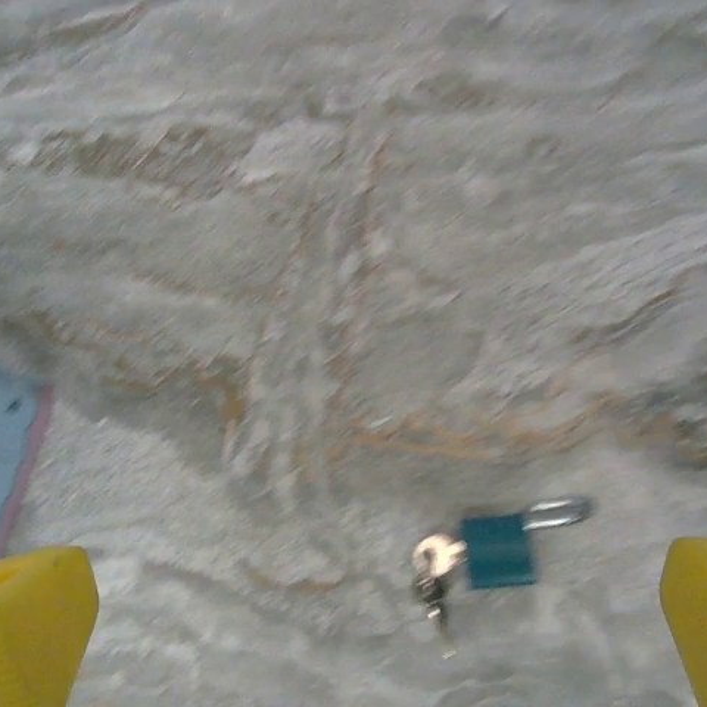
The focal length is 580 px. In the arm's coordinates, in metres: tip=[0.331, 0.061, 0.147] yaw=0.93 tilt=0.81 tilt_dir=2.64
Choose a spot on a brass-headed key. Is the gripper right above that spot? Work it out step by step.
Brass-headed key: at (436, 560)
Going straight down, the gripper lands at: (429, 564)
Offset right in the picture ≈ 0.002 m
Offset up in the picture ≈ 0.002 m
Picture right, in the arm's axes = (cos(yaw), sin(yaw)) = (cos(0.93), sin(0.93)) = (0.598, 0.802)
Picture up, in the arm's axes = (-sin(yaw), cos(yaw)) = (-0.802, 0.598)
Move = offset right × picture right + offset up × picture up = 0.002 × (0.598, 0.802) + 0.002 × (-0.802, 0.598) = (0.000, 0.003) m
Goal = tip + move = (0.331, 0.061) + (0.000, 0.003) = (0.331, 0.064) m
Length of the move = √(0.000² + 0.003²) = 0.003 m
Lined up (within 0.02 m)? 0.003 < 0.02, so yes
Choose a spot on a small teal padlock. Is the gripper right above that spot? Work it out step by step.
Small teal padlock: at (500, 548)
Going straight down, the gripper lands at: (429, 564)
Offset right in the picture ≈ 0.026 m
Offset up in the picture ≈ 0.006 m
Picture right, in the arm's axes = (cos(yaw), sin(yaw)) = (cos(0.93), sin(0.93)) = (0.598, 0.802)
Picture up, in the arm's axes = (-sin(yaw), cos(yaw)) = (-0.802, 0.598)
Move = offset right × picture right + offset up × picture up = 0.026 × (0.598, 0.802) + 0.006 × (-0.802, 0.598) = (0.011, 0.024) m
Goal = tip + move = (0.331, 0.061) + (0.011, 0.024) = (0.342, 0.085) m
Length of the move = √(0.011² + 0.024²) = 0.026 m
Lined up (within 0.02 m)? 0.026 ≥ 0.02, so no
